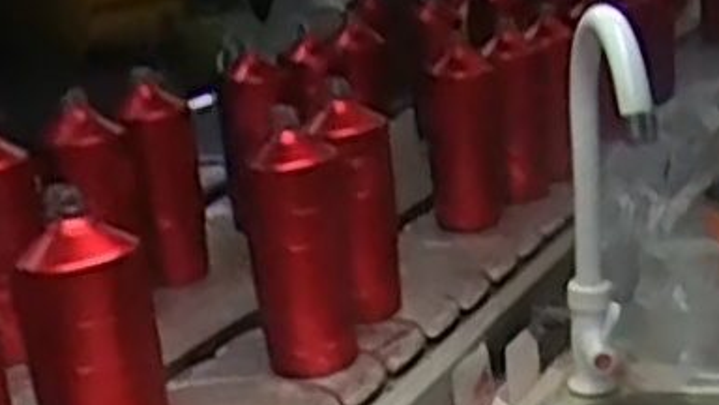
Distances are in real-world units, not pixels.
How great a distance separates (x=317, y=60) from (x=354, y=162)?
0.626 meters

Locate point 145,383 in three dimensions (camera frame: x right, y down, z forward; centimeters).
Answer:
(-14.8, 12.6, 87.2)

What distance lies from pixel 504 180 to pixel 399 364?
1.991 ft

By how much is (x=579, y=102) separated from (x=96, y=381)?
46.2 centimetres

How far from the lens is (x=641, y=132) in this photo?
854 mm

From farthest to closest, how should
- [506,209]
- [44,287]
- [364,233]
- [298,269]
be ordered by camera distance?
[506,209], [364,233], [298,269], [44,287]

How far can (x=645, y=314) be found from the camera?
3.789ft

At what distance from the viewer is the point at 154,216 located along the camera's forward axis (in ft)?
4.502

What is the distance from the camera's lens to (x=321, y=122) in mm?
1219

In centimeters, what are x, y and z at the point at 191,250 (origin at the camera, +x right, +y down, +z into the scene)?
(-19.0, 5.5, 144.3)

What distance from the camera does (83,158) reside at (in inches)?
49.50

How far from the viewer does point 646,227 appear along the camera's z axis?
1.318 metres

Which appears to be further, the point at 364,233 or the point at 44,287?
the point at 364,233

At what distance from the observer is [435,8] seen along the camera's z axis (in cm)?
224.6

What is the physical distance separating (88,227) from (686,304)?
1.833 feet

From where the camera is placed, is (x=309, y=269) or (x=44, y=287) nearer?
(x=44, y=287)

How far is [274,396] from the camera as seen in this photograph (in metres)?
1.047

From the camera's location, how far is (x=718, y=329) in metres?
1.150

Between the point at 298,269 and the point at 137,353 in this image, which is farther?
the point at 298,269

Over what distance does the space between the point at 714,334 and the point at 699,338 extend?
0.053 ft

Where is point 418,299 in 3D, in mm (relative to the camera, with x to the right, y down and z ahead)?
(61, 100, 1294)

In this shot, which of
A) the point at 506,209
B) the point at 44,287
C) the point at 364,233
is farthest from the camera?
the point at 506,209

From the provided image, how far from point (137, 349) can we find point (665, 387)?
0.492 metres
